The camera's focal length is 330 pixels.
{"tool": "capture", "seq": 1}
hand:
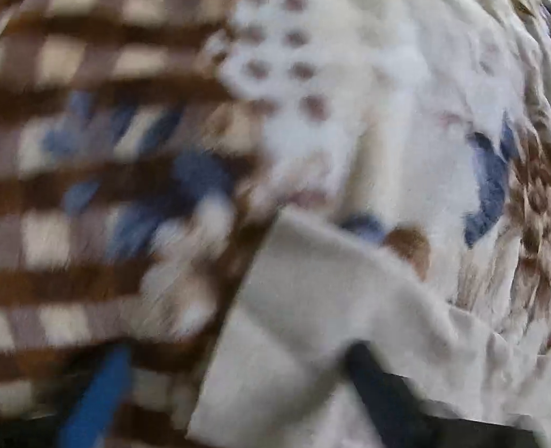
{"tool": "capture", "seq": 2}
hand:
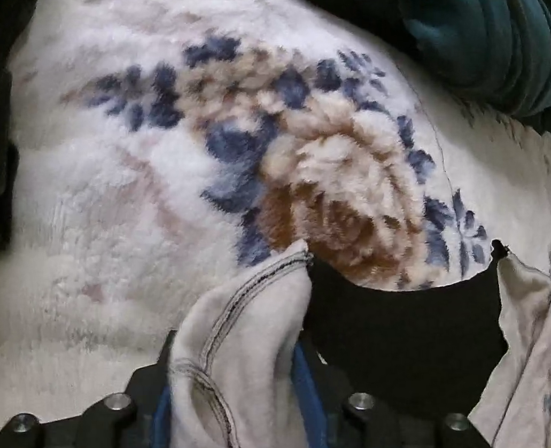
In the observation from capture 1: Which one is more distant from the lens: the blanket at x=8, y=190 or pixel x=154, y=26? pixel x=154, y=26
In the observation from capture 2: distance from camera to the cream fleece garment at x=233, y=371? about 0.100 m
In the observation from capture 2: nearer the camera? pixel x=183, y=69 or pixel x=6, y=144 pixel x=6, y=144
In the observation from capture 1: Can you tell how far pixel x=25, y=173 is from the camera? about 0.092 m
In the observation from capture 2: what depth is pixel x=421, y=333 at about 0.138 m
